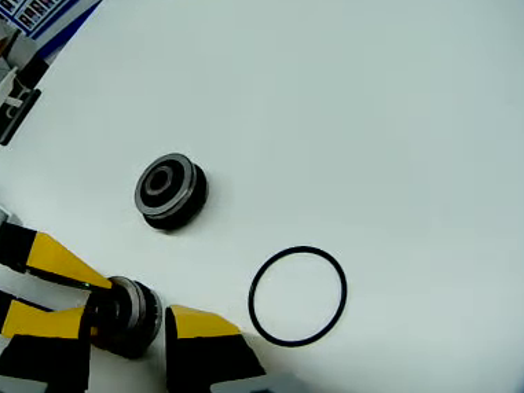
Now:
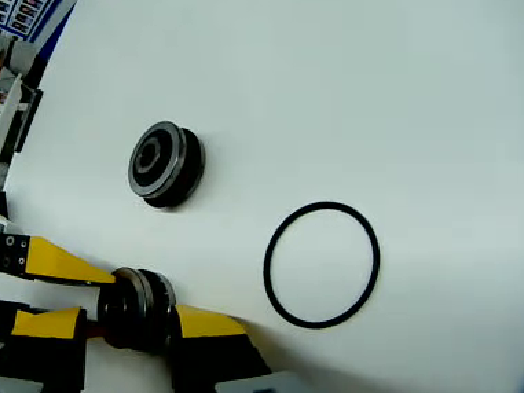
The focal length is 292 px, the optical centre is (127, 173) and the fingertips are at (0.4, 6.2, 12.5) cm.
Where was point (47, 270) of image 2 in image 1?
[48, 266]
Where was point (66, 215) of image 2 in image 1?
[52, 217]
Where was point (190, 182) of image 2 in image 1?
[192, 211]
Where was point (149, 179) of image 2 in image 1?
[156, 202]
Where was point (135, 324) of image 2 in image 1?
[126, 329]
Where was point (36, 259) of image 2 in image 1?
[39, 253]
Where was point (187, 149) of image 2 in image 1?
[196, 182]
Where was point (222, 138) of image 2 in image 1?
[225, 176]
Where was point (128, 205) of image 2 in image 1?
[128, 221]
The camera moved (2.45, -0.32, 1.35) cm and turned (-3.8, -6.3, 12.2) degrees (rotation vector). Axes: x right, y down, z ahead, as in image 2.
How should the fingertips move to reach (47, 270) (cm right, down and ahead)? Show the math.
Match in image 1: (48, 266)
Lens distortion: small
With the camera's turn undone = (48, 266) rotated by (3.8, 6.3, -12.2) degrees = (101, 254)
Shift in x = 101 − 47 = 54 px
Pixels from centre = 101 − 127 = -26 px
Depth = (focal length × move right − pixels from centre × move ahead) / shift = (292 × 2.45 − (-26) × 1.35) / 54 = (715.4 − (-35.1)) / 54 = 750.5 / 54 = 13.9 cm
Right of the camera ≈ -4.1 cm
Down from the camera ≈ 4.9 cm
From the fingertips = (right, down, depth) − fingertips = (-4.1, 4.9, 13.9) − (0.4, 6.2, 12.5) = (-4.5, -1.3, 1.4) cm
Would the fingertips close on that exact spot? maybe
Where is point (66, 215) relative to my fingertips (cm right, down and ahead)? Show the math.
Match in image 1: (52, 217)
Lens distortion: small
With the camera's turn undone = (52, 217) rotated by (3.8, 6.3, -12.2) degrees = (94, 208)
Shift in x = 94 − 66 = 28 px
Pixels from centre = 94 − 127 = -33 px
Depth = (focal length × move right − pixels from centre × move ahead) / shift = (292 × 2.45 − (-33) × 1.35) / 28 = (715.4 − (-44.55)) / 28 = 759.95 / 28 = 27.1 cm
Right of the camera ≈ -5.8 cm
Down from the camera ≈ 4.0 cm
From the fingertips = (right, down, depth) − fingertips = (-5.8, 4.0, 27.1) − (0.4, 6.2, 12.5) = (-6.2, -2.2, 14.6) cm
Would the fingertips close on that exact spot? no
